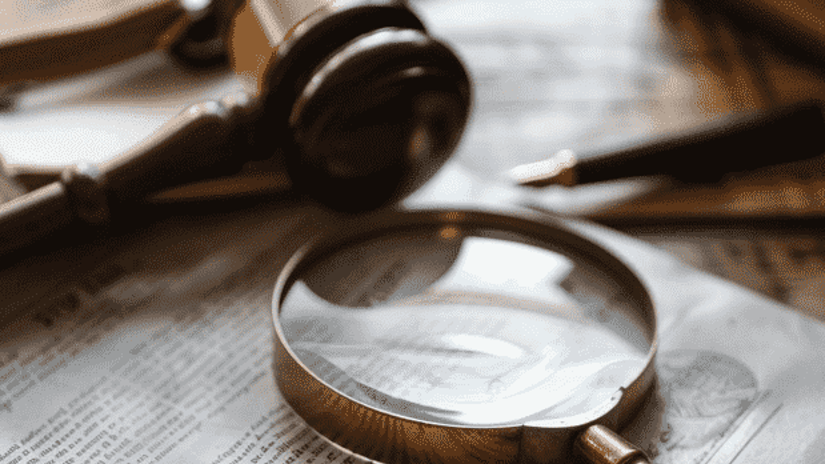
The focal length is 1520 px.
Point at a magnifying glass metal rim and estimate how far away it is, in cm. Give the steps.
Position in the image: (448, 436)
Opposite edges: (275, 375), (656, 346)
Apparent size = sqrt((656 - 275)^2 + (375 - 346)^2) = 382 px
True size: about 7.7 cm
Depth = focal length * true size / apparent size = 1520 * 7.7 / 382 = 30.6 cm
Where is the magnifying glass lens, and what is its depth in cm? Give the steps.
Position in the image: (464, 327)
Opposite edges: (280, 311), (648, 343)
Apparent size = sqrt((648 - 280)^2 + (343 - 311)^2) = 369 px
True size: about 7.9 cm
Depth = focal length * true size / apparent size = 1520 * 7.9 / 369 = 32.5 cm
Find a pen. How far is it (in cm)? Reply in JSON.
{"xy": [696, 151], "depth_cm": 38.1}
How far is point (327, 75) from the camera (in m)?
0.34
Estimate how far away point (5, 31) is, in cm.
39.7
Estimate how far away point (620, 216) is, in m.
0.38
